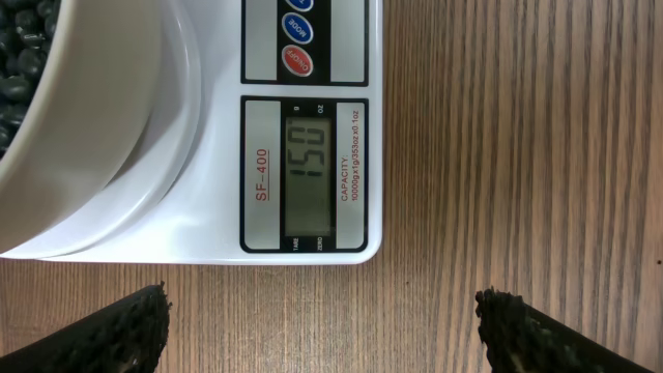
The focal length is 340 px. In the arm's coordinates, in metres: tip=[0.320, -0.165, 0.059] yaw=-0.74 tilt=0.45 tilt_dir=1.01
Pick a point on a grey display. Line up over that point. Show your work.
Grey display: pixel (309, 161)
Where the gripper would land: (341, 262)
Gap right in the picture ≈ -0.015 m
Gap up in the picture ≈ 0.045 m
Picture right, in the arm's axes = (cos(yaw), sin(yaw)) = (cos(-0.74), sin(-0.74)) = (0.738, -0.674)
Picture up, in the arm's axes = (-sin(yaw), cos(yaw)) = (0.674, 0.738)
Move = gap right · picture right + gap up · picture up = -0.015 · (0.738, -0.674) + 0.045 · (0.674, 0.738) = (0.019, 0.043) m
Target = tip + move = (0.320, -0.165) + (0.019, 0.043) = (0.339, -0.122) m
Distance to move = √(0.019² + 0.043²) = 0.047 m
Lined up already (within 0.02 m)? 0.047 ≥ 0.02, so no
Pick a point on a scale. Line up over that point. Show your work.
Scale: pixel (244, 187)
Where the gripper would land: (341, 262)
Gap right in the picture ≈ -0.042 m
Gap up in the picture ≈ 0.033 m
Picture right, in the arm's axes = (cos(yaw), sin(yaw)) = (cos(-0.74), sin(-0.74)) = (0.738, -0.674)
Picture up, in the arm's axes = (-sin(yaw), cos(yaw)) = (0.674, 0.738)
Move = gap right · picture right + gap up · picture up = -0.042 · (0.738, -0.674) + 0.033 · (0.674, 0.738) = (-0.009, 0.053) m
Target = tip + move = (0.320, -0.165) + (-0.009, 0.053) = (0.311, -0.112) m
Distance to move = √((-0.009)² + 0.053²) = 0.054 m
Lined up already (within 0.02 m)? 0.054 ≥ 0.02, so no
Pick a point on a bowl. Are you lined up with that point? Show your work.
Bowl: pixel (90, 107)
Where the gripper would land: (341, 262)
Gap right in the picture ≈ -0.054 m
Gap up in the picture ≈ 0.052 m
Picture right, in the arm's axes = (cos(yaw), sin(yaw)) = (cos(-0.74), sin(-0.74)) = (0.738, -0.674)
Picture up, in the arm's axes = (-sin(yaw), cos(yaw)) = (0.674, 0.738)
Move = gap right · picture right + gap up · picture up = -0.054 · (0.738, -0.674) + 0.052 · (0.674, 0.738) = (-0.005, 0.075) m
Target = tip + move = (0.320, -0.165) + (-0.005, 0.075) = (0.315, -0.090) m
Distance to move = √((-0.005)² + 0.075²) = 0.075 m
Lined up (within 0.02 m)? 0.075 ≥ 0.02, so no
